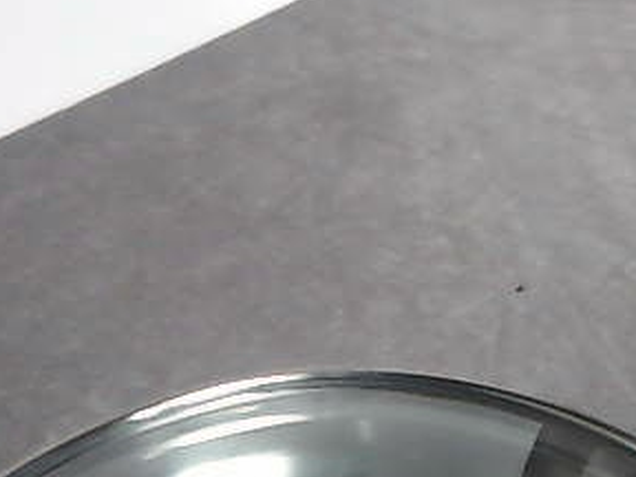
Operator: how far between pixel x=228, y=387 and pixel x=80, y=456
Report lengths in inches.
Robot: 1.2 in
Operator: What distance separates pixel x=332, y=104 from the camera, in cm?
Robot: 60.2 cm
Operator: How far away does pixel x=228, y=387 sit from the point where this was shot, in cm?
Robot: 19.4 cm
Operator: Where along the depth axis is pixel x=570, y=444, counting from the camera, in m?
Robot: 0.190 m
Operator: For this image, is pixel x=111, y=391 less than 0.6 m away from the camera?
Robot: Yes
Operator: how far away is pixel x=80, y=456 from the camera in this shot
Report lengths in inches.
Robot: 7.2 in
